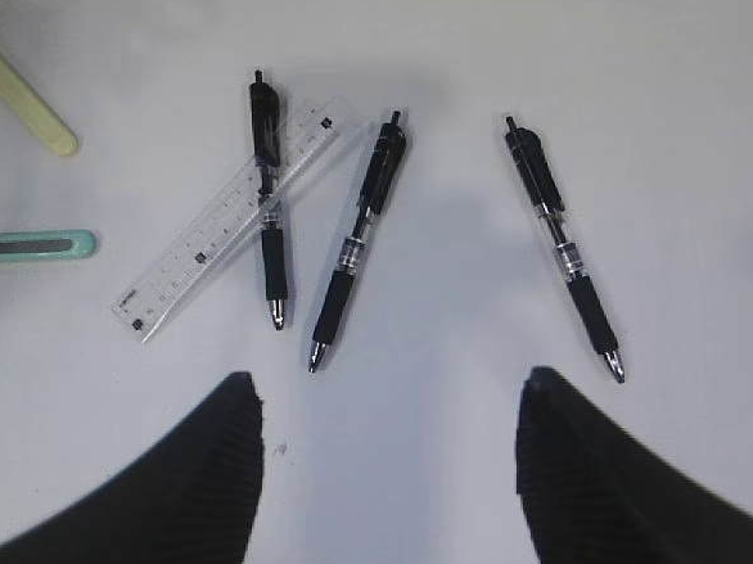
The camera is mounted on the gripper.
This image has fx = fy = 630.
If you nudge a selection box from the ruler at 318,129 to the yellow pen at 12,88 on this image using arrow keys, do you press left or right? -> left
If a person described the yellow pen at 12,88 as being to the left of the ruler at 318,129 here, did they make an error? -> no
